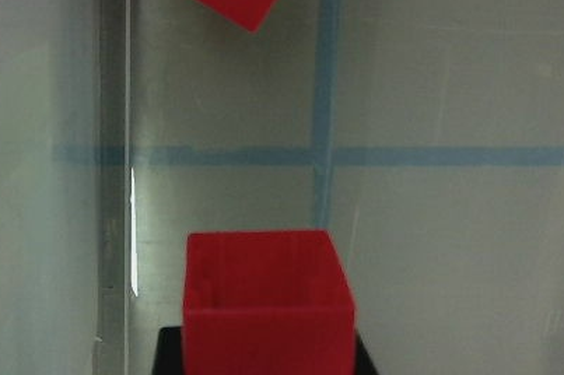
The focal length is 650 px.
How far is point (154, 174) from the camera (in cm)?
31.6
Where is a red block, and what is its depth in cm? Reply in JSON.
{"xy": [248, 336], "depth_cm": 12.1}
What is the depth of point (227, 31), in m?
0.296
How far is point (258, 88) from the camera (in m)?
0.304
